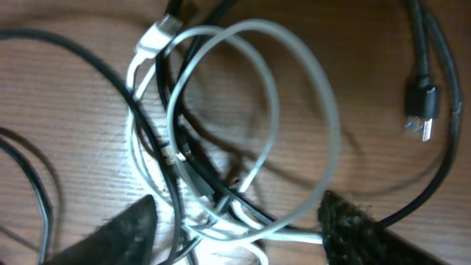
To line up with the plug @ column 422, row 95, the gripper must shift right.
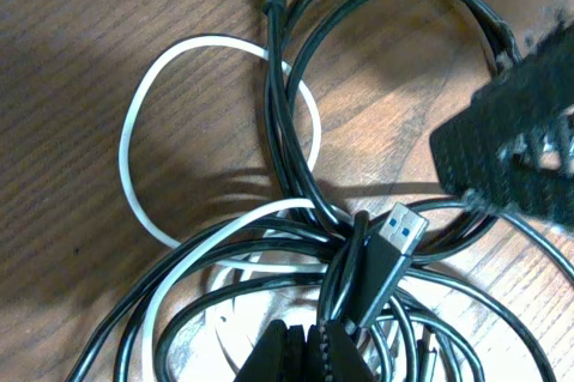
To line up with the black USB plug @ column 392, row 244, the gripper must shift right.
